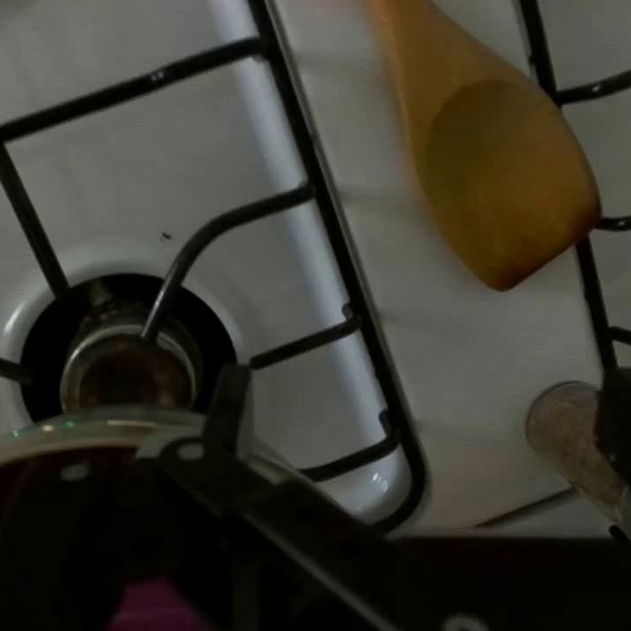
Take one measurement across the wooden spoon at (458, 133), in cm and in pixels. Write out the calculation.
Real size ~ 6.2 cm
Edge pixels: (409, 159), (543, 90)
Size in pixels = sqrt((543 - 409)**2 + (159 - 90)**2) = 151 px
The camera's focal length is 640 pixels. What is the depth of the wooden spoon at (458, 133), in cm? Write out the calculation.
Depth = focal length * real size / size in pixels = 640 * 6.2 / 151 = 26.3 cm
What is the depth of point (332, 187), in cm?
27.9
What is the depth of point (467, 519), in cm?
32.4
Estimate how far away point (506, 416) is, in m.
0.31
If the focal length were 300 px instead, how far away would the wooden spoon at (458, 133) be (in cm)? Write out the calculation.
Depth = focal length * real size / size in pixels = 300 * 6.2 / 151 = 12.3 cm
